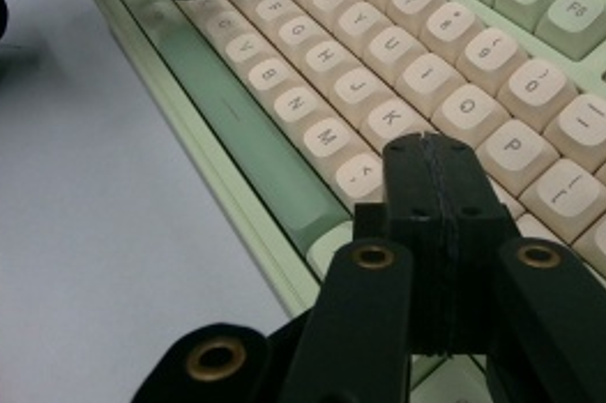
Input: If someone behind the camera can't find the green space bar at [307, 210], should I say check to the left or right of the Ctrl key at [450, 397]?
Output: left
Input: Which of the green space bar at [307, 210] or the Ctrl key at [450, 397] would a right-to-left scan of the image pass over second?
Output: the green space bar
